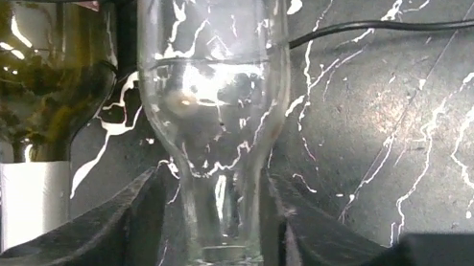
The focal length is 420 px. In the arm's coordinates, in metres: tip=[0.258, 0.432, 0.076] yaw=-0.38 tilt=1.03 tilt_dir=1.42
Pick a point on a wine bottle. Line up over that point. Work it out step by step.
Wine bottle: at (28, 59)
Spot straight below the gripper: (210, 177)
Gap right in the image ≈ -0.075 m
Gap up in the image ≈ 0.048 m
Image right, in the arm's axes = (cos(yaw), sin(yaw)) = (cos(-0.38), sin(-0.38)) = (0.929, -0.371)
Image up, in the arm's axes = (-sin(yaw), cos(yaw)) = (0.371, 0.929)
Move = gap right × image right + gap up × image up = -0.075 × (0.929, -0.371) + 0.048 × (0.371, 0.929) = (-0.052, 0.072) m
New position = tip + move = (0.258, 0.432) + (-0.052, 0.072) = (0.206, 0.504) m
Distance to move = √((-0.052)² + 0.072²) = 0.089 m
Lined up before moving (within 0.02 m)? 0.089 ≥ 0.02, so no
